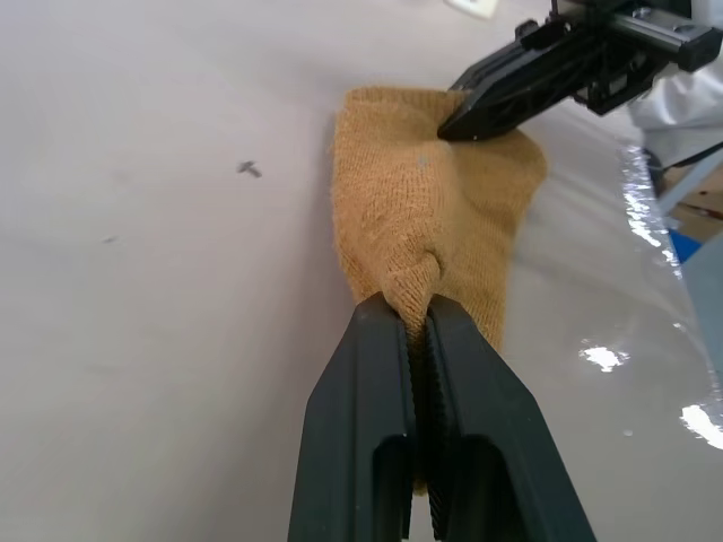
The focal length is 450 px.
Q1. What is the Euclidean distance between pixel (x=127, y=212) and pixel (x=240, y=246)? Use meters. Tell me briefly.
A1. Around 0.032 m, point to point.

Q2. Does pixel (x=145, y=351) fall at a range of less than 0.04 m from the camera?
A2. Nope

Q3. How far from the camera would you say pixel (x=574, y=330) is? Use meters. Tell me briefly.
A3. 0.146 m, roughly.

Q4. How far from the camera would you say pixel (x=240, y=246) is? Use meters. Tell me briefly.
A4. 0.124 m, roughly.

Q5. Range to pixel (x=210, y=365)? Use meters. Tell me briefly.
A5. Roughly 0.100 m.

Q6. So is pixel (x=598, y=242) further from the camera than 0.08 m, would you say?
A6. Yep

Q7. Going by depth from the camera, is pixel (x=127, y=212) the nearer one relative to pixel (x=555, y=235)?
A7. Yep

